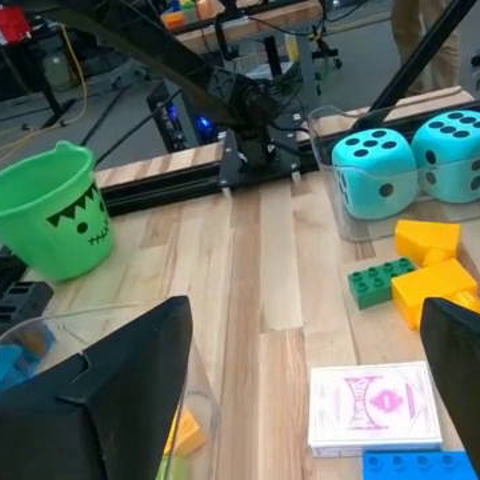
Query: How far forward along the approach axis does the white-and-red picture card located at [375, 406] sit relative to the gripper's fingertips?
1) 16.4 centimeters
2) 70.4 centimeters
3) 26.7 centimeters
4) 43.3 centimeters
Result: 1
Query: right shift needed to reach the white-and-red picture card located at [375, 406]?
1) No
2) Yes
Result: 2
